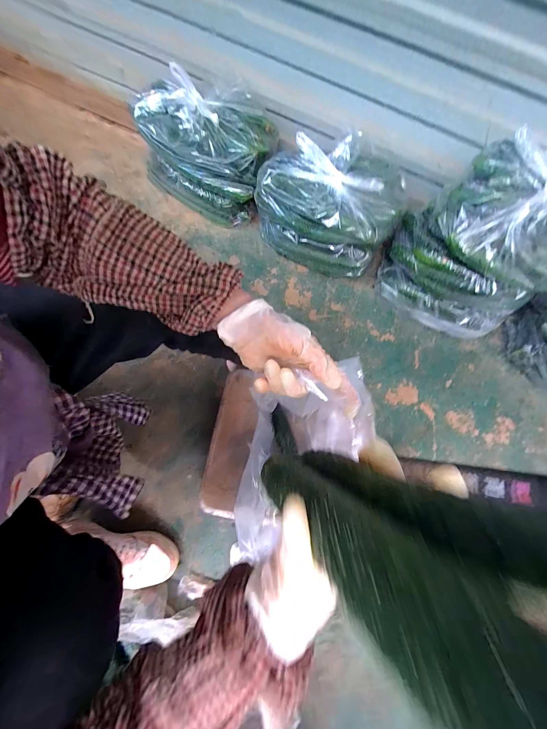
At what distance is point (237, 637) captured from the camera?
201 millimetres

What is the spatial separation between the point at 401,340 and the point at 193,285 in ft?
2.45

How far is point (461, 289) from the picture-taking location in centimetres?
66.6

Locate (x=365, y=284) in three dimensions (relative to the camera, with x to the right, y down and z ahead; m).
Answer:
(0.306, -0.268, 0.883)

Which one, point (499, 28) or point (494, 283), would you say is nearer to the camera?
point (494, 283)

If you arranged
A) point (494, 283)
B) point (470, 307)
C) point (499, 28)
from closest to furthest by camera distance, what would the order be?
point (494, 283), point (470, 307), point (499, 28)

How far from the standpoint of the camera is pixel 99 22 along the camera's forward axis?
3.430 feet

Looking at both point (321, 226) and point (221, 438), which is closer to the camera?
point (221, 438)

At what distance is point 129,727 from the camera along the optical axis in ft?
0.65

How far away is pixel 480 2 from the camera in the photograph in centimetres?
80.8

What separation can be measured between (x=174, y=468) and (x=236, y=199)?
0.81 m

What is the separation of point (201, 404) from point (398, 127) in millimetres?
1213

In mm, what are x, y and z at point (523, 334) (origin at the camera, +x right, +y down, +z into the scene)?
(743, -90, 785)

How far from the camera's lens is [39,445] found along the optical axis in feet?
0.85

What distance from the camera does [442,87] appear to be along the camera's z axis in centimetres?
100.2

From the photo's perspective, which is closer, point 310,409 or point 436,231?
point 310,409

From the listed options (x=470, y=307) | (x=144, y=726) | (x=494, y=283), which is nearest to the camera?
(x=144, y=726)

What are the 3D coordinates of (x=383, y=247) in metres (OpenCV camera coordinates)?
(0.345, -0.368, 0.832)

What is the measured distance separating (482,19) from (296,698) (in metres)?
1.63

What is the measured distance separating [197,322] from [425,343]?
788mm

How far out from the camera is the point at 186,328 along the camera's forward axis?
10.35 inches

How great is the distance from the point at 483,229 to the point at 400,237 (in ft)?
0.72

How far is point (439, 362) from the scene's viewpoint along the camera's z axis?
2.646 feet
